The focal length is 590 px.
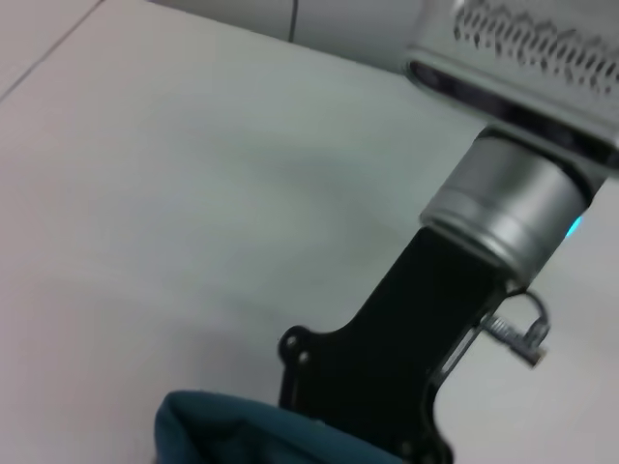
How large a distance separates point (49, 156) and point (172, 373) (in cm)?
21.9

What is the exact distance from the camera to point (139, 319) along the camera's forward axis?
39.9 cm

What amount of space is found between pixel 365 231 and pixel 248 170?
0.113 metres

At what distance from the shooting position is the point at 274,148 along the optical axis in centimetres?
52.3

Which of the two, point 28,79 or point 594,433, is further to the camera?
point 28,79

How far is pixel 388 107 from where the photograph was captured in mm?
584

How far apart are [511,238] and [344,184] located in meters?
0.262

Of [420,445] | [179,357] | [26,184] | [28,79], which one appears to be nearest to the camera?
[420,445]

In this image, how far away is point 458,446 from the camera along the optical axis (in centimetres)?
37.8

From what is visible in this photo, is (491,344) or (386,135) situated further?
(386,135)

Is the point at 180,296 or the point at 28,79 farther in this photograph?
the point at 28,79

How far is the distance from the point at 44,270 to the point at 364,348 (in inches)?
10.05

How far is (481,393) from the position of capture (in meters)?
0.403

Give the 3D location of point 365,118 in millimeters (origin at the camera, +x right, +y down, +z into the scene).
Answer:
(60, -114, 569)

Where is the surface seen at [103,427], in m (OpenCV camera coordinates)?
(-0.118, 0.113, 0.351)

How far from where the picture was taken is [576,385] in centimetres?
42.0

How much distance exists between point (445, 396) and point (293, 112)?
295 mm

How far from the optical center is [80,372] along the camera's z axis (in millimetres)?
370

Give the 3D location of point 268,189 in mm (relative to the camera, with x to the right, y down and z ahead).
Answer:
(-29, -38, 491)

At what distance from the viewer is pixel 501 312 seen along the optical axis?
1.472 ft

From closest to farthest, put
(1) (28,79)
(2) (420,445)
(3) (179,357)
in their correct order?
(2) (420,445)
(3) (179,357)
(1) (28,79)

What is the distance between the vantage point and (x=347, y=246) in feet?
1.529

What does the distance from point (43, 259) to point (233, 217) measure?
140mm
